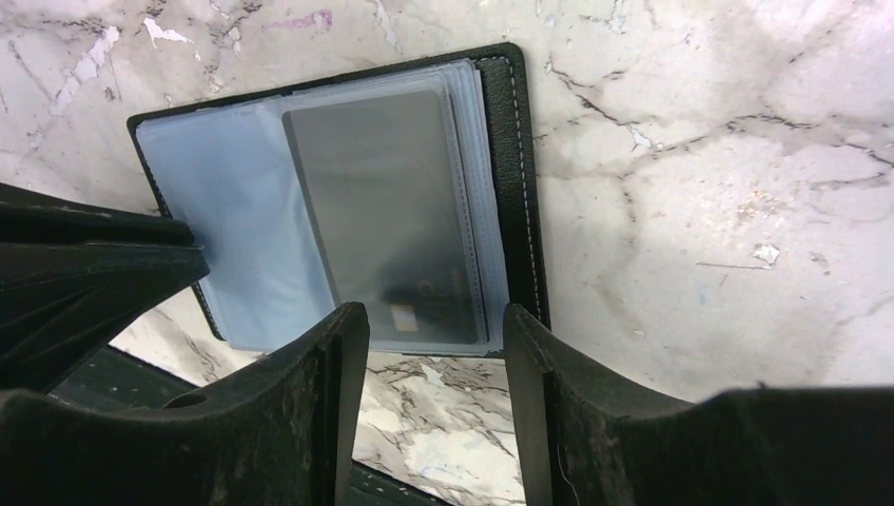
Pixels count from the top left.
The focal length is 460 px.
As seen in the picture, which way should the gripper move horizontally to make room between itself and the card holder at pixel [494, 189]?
left
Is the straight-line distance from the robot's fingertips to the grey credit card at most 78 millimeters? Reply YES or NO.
YES.
